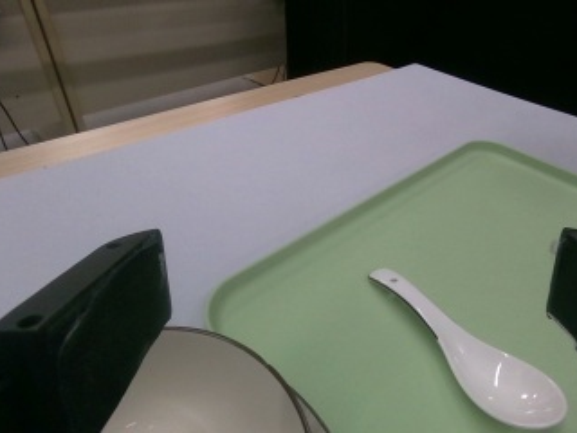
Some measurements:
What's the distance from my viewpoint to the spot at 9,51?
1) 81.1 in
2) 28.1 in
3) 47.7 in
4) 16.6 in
3)
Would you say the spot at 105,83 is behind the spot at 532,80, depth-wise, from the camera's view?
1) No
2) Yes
2)
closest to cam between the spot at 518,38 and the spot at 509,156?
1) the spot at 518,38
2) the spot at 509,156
2)
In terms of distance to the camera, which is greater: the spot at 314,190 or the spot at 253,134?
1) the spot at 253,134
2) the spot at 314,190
1)
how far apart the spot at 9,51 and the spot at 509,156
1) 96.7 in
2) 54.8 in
2)
